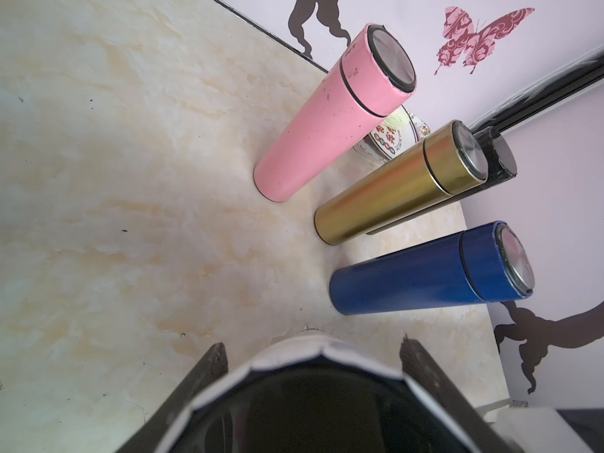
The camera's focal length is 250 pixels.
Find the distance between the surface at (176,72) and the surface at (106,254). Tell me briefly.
The Euclidean distance from the surface at (176,72) to the surface at (106,254) measures 23.4cm.

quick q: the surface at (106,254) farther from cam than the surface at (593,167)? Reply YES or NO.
NO

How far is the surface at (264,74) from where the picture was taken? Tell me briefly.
Looking through the camera, the surface at (264,74) is about 42.1cm away.

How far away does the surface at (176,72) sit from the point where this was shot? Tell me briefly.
Measured from the camera, the surface at (176,72) is 33.3cm away.

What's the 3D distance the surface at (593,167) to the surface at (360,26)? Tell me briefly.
The 3D distance between the surface at (593,167) and the surface at (360,26) comes to 60.0cm.

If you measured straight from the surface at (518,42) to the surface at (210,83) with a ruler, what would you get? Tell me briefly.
The direct distance between the surface at (518,42) and the surface at (210,83) works out to 66.5cm.

